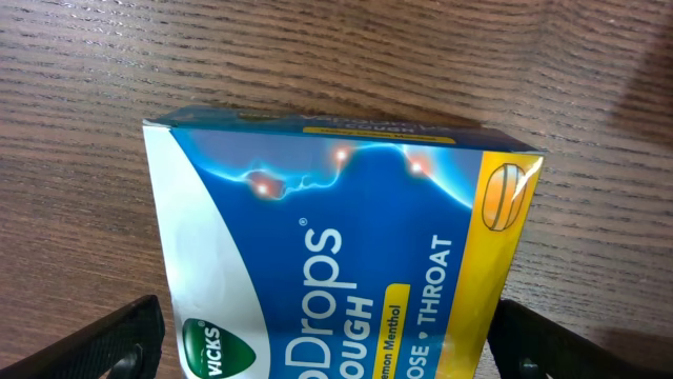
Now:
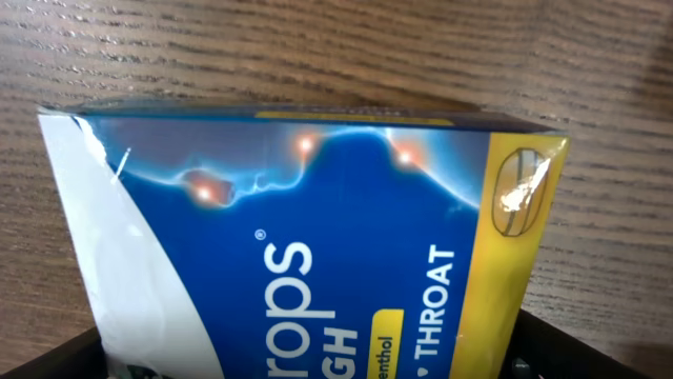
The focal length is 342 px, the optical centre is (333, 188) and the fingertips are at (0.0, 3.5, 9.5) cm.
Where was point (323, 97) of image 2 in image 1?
[350, 110]
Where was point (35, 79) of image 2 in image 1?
[116, 88]
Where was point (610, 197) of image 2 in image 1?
[590, 202]
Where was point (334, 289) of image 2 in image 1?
[357, 265]
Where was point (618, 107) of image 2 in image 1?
[598, 127]
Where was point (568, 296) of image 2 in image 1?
[551, 285]
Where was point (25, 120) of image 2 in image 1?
[106, 121]
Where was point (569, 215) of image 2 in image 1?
[554, 216]
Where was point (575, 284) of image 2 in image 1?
[558, 275]
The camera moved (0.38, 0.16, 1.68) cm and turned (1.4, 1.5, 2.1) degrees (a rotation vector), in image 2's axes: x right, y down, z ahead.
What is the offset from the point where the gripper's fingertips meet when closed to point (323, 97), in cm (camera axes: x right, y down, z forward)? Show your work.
In image 1: (350, 110)
Lens distortion: small
Without the rotation = (350, 110) rotated by (-1.4, -1.5, -2.1) degrees = (338, 118)
Shift in y = 118 - 97 = 21 px
Pixels from centre = 118 - 188 = -70 px
Depth = (focal length × move down - pixels from centre × move ahead) / shift = (342 × 0.16 - (-70) × 1.68) / 21 = (54.72 - (-117.6)) / 21 = 172.32 / 21 = 8.2 cm
Right of the camera = (x - centre x) × depth / focal length = (323 - 333) × 8.2 / 342 = -0.2 cm
Down from the camera = (y - centre y) × depth / focal length = (97 - 188) × 8.2 / 342 = -2.2 cm
Offset = (right, down, depth) - fingertips = (-0.2, -2.2, 8.2) - (0.0, 3.5, 9.5) = (-0.2, -5.7, -1.3) cm
Between the fingers? no
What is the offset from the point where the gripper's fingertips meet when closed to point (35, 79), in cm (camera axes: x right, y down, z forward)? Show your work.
In image 1: (116, 88)
Lens distortion: small
Without the rotation = (116, 88) rotated by (-1.4, -1.5, -2.1) degrees = (101, 104)
Shift in x = 101 - 35 = 66 px
Pixels from centre = 101 - 333 = -232 px
Depth = (focal length × move right - pixels from centre × move ahead) / shift = (342 × 0.38 - (-232) × 1.68) / 66 = (129.96 - (-389.76)) / 66 = 519.72 / 66 = 7.9 cm
Right of the camera = (x - centre x) × depth / focal length = (35 - 333) × 7.9 / 342 = -6.9 cm
Down from the camera = (y - centre y) × depth / focal length = (79 - 188) × 7.9 / 342 = -2.5 cm
Offset = (right, down, depth) - fingertips = (-6.9, -2.5, 7.9) - (0.0, 3.5, 9.5) = (-6.9, -6.0, -1.6) cm
Between the fingers? no
